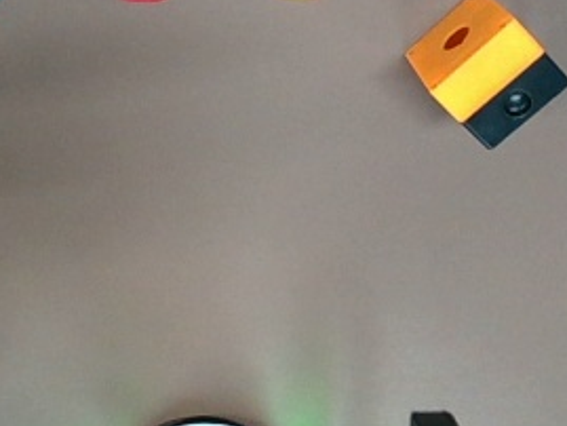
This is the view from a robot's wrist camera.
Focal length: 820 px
camera distance: point [437, 384] less than point [266, 28]?
A: No B: Yes
A
Depth reading at point [127, 319]?
A: 39.6 cm B: 70.5 cm
B
Estimate the distance between the camera and point [481, 289].
A: 72.6 cm B: 43.8 cm C: 26.4 cm D: 120.3 cm
A
How far into the scene is point [365, 315], counting from the camera?
A: 16.0 cm B: 72.8 cm C: 34.2 cm
B
depth of point [310, 123]
A: 290.3 cm B: 174.0 cm C: 62.5 cm D: 104.3 cm
C
